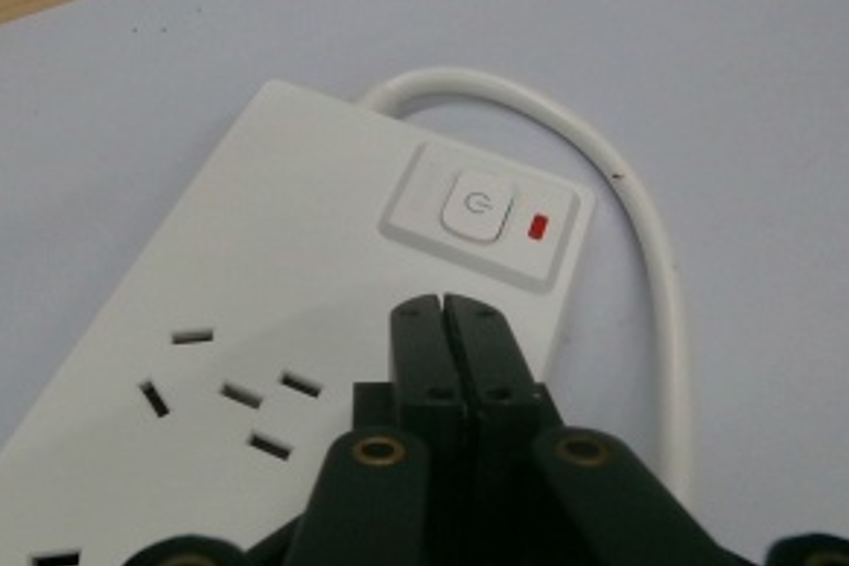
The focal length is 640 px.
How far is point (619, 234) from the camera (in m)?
0.169
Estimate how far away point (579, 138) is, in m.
0.178
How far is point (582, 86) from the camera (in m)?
0.194
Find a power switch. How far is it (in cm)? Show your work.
Location: (474, 208)
Edges: (447, 196), (506, 215)
Apparent size = sqrt((506 - 447)^2 + (215 - 196)^2) = 62 px
Real size: about 1.3 cm
Distance = focal length * real size / apparent size = 640 * 1.3 / 62 = 13.4 cm
